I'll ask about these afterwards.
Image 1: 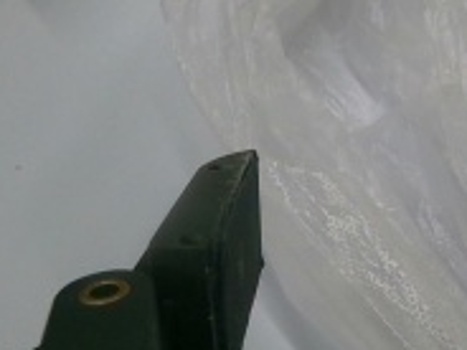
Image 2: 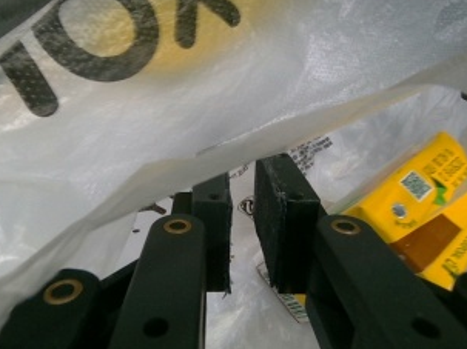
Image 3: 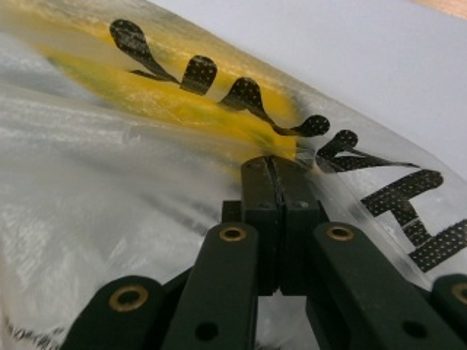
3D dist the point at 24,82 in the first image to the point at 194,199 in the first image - 21 centimetres.
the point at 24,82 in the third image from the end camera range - 28 centimetres.
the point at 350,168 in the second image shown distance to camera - 24 centimetres.
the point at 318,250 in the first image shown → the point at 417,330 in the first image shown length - 4 centimetres.
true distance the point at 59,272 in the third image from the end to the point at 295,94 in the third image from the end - 10 centimetres.
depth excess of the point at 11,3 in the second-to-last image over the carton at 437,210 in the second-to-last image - 101 centimetres.
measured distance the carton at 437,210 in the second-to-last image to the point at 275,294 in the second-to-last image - 11 centimetres.
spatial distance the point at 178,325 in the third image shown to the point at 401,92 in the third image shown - 12 centimetres.
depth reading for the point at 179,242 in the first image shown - 8 centimetres.
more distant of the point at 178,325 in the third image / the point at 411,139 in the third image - The point at 411,139 in the third image.
